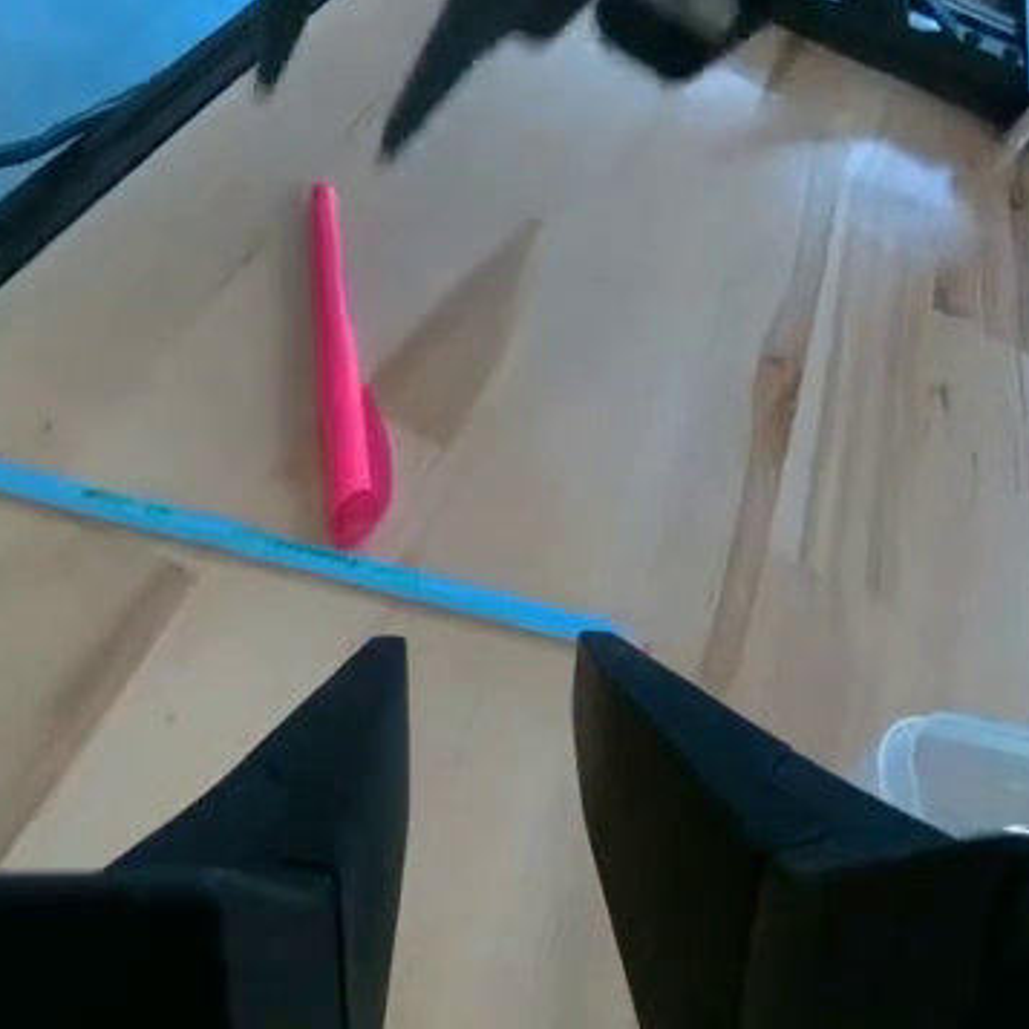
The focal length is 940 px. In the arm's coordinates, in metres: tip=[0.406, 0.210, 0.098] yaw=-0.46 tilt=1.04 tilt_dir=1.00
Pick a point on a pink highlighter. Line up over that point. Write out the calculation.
Pink highlighter: at (358, 456)
Spot straight below the gripper: (354, 924)
Error right in the image ≈ -0.005 m
Error up in the image ≈ 0.110 m
Image right, in the arm's axes = (cos(yaw), sin(yaw)) = (cos(-0.46), sin(-0.46)) = (0.896, -0.444)
Image up, in the arm's axes = (-sin(yaw), cos(yaw)) = (0.444, 0.896)
Move = error right · image right + error up · image up = -0.005 · (0.896, -0.444) + 0.110 · (0.444, 0.896) = (0.044, 0.101) m
Target = tip + move = (0.406, 0.210) + (0.044, 0.101) = (0.450, 0.311) m
Distance to move = √(0.044² + 0.101²) = 0.110 m
Lined up before the move (within 0.02 m)? 0.110 ≥ 0.02, so no
